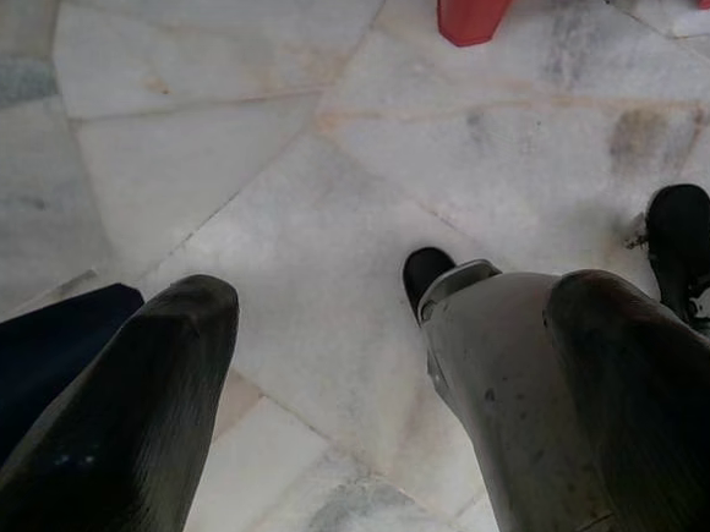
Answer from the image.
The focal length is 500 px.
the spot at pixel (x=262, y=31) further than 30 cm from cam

yes

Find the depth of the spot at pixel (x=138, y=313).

7.8 cm

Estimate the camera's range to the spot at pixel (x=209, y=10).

61.4 cm

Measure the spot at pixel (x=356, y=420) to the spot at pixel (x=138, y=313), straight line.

58.2 cm

